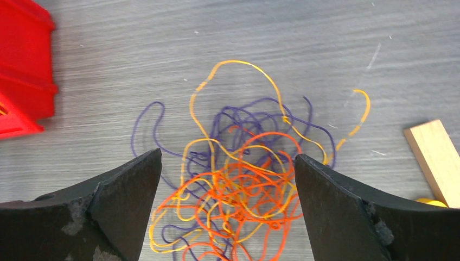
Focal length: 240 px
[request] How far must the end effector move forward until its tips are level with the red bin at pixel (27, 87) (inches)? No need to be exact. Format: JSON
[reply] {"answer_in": 5}
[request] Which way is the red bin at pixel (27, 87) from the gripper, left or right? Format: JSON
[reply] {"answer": "left"}
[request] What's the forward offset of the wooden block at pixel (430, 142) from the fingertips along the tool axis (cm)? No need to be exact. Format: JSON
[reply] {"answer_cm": 4}
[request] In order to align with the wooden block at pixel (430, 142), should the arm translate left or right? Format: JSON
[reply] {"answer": "right"}
